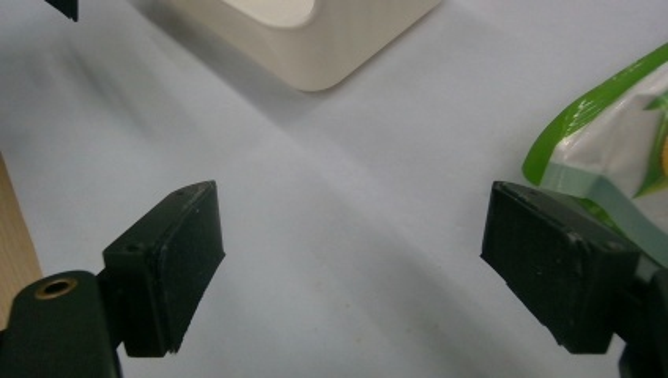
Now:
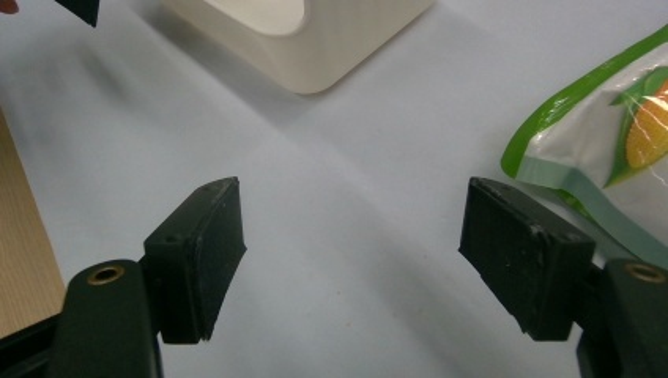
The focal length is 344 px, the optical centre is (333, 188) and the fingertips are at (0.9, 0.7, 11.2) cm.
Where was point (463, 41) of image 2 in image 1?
[476, 40]
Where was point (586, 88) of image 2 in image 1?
[614, 92]
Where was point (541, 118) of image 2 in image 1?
[565, 123]
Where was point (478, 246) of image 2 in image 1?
[503, 253]
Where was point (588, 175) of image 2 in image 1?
[616, 184]
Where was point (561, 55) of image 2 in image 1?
[578, 57]
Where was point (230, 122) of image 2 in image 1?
[229, 119]
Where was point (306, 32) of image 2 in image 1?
[314, 25]
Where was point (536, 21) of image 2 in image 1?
[550, 20]
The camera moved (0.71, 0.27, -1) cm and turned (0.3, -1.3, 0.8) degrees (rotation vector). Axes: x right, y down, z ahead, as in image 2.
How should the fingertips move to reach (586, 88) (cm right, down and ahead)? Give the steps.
Match in image 1: (614, 92)
Lens distortion: small
Corrected for the turn = (614, 92) rotated by (-0.3, 1.3, -0.8) degrees = (625, 88)
Disparity in x = 625 - 586 = 39 px
Pixels from centre = 625 - 333 = 292 px
Depth = (focal length × move right - pixels from centre × move ahead) / disparity = (344 × 0.71 - 292 × (-1)) / 39 = (244.24 - (-292)) / 39 = 536.24 / 39 = 13.7 cm
Right of the camera = (x - centre x) × depth / focal length = (586 - 333) × 13.7 / 344 = 10.1 cm
Down from the camera = (y - centre y) × depth / focal length = (88 - 188) × 13.7 / 344 = -4.0 cm
From the fingertips = (right, down, depth) - fingertips = (10.1, -4.0, 13.7) - (0.9, 0.7, 11.2) = (9.2, -4.7, 2.5) cm
Would the fingertips close on that exact spot? no
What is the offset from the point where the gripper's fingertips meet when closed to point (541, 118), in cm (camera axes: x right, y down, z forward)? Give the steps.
Match in image 1: (565, 123)
Lens distortion: small
Corrected for the turn = (565, 123) rotated by (-0.3, 1.3, -0.8) degrees = (575, 121)
Disparity in x = 575 - 541 = 34 px
Pixels from centre = 575 - 333 = 242 px
Depth = (focal length × move right - pixels from centre × move ahead) / disparity = (344 × 0.71 - 242 × (-1)) / 34 = (244.24 - (-242)) / 34 = 486.24 / 34 = 14.3 cm
Right of the camera = (x - centre x) × depth / focal length = (541 - 333) × 14.3 / 344 = 8.6 cm
Down from the camera = (y - centre y) × depth / focal length = (118 - 188) × 14.3 / 344 = -2.9 cm
From the fingertips = (right, down, depth) - fingertips = (8.6, -2.9, 14.3) - (0.9, 0.7, 11.2) = (7.7, -3.6, 3.1) cm
Would the fingertips close on that exact spot? no
